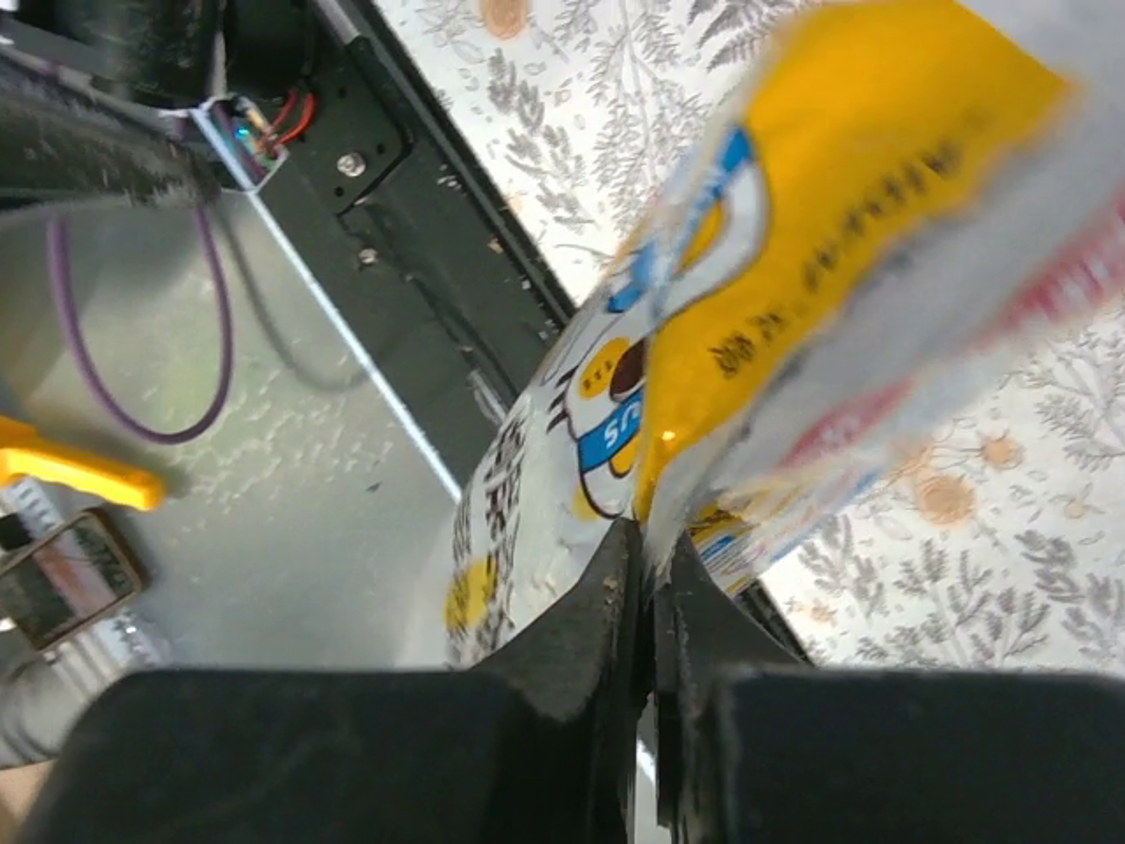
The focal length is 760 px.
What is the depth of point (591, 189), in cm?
42.5
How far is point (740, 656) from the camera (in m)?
0.079
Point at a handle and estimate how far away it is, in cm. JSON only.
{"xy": [60, 465], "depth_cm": 56.1}
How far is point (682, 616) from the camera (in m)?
0.090
